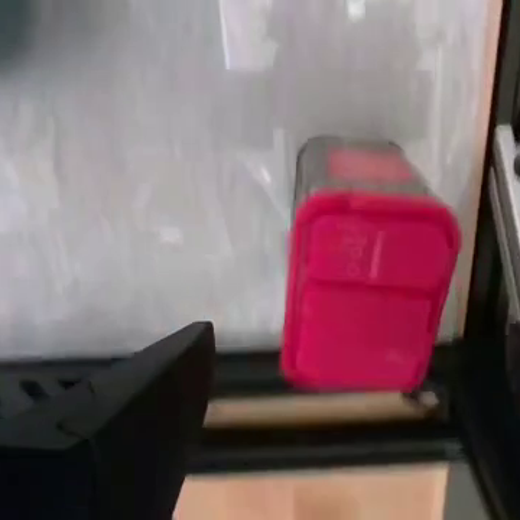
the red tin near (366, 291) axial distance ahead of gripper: 4 cm
